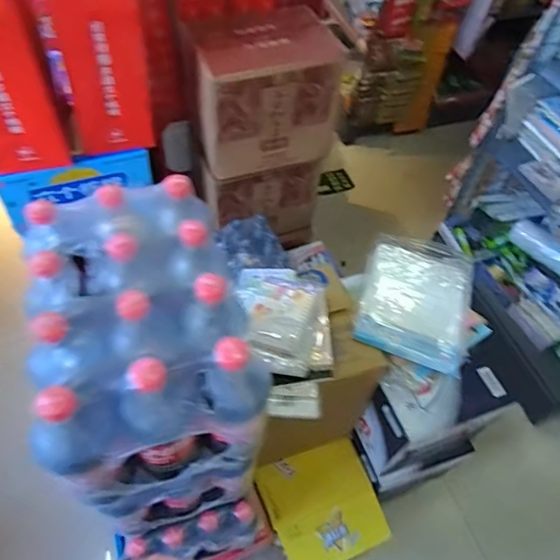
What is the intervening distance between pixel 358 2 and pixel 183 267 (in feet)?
6.834

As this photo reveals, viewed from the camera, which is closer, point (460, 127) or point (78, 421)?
point (78, 421)

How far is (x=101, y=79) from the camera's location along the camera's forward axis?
32.07 inches

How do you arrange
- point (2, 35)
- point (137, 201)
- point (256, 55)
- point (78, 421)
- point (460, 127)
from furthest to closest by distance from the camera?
point (460, 127) → point (256, 55) → point (2, 35) → point (137, 201) → point (78, 421)

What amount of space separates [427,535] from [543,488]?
0.360m

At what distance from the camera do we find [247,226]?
1152 millimetres

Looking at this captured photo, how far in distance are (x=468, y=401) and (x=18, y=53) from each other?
1.077 metres

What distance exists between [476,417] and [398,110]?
1.649 metres

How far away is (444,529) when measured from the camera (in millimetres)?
1395

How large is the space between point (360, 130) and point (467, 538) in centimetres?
171.8

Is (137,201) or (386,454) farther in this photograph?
(386,454)

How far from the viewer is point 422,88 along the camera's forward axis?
2.061m

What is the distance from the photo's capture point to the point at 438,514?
55.84 inches

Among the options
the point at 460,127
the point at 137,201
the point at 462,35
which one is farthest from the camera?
the point at 460,127

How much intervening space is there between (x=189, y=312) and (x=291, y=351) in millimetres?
326

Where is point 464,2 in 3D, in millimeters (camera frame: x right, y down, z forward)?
(720, -1085, 1771)

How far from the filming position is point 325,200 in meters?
2.025

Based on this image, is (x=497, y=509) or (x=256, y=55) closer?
(x=256, y=55)

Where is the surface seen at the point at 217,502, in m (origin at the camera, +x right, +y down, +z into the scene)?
(-0.103, 0.363, 0.769)

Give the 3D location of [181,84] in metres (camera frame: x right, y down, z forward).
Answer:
(-0.251, -0.500, 1.156)

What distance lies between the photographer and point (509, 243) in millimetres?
1686

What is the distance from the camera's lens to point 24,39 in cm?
79.5

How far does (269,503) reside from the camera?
1.027 metres
